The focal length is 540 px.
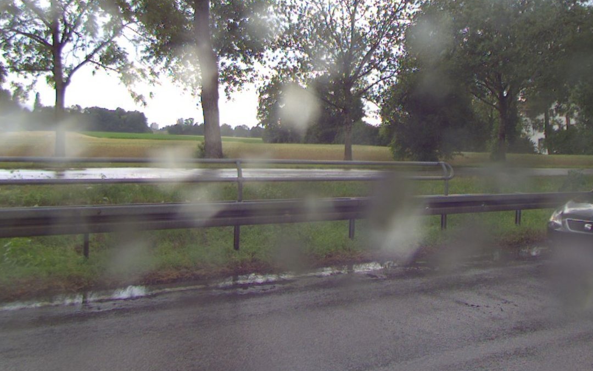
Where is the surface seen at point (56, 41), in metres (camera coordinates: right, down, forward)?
(-9.39, -5.44, 21.18)

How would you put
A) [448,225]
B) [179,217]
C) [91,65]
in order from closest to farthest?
1. [179,217]
2. [448,225]
3. [91,65]

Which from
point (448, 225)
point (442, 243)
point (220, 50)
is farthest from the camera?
point (220, 50)

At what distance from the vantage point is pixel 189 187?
1339 cm

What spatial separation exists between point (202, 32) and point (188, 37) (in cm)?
71

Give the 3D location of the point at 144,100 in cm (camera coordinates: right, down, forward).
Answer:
(-668, -358, 2376)

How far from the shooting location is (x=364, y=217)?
10359 millimetres

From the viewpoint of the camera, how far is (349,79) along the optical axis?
1160 inches

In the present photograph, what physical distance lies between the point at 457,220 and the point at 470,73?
946 inches

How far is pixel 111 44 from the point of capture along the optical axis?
21.7 meters

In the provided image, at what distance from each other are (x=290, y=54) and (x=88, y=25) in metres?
12.0

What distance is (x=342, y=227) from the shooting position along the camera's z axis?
932 centimetres

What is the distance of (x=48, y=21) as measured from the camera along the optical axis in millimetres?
21137

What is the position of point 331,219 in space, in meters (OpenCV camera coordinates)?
(0.64, 0.57, 9.83)

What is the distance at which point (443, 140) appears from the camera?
34023mm

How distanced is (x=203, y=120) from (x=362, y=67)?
39.5 feet

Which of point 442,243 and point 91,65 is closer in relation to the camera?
point 442,243

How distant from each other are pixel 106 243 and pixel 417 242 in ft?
15.3

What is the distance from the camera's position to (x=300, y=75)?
2821cm

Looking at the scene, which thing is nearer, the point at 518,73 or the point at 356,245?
the point at 356,245

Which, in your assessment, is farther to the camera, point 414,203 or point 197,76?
point 197,76

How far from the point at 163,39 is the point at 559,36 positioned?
1706cm

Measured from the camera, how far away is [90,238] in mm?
8111
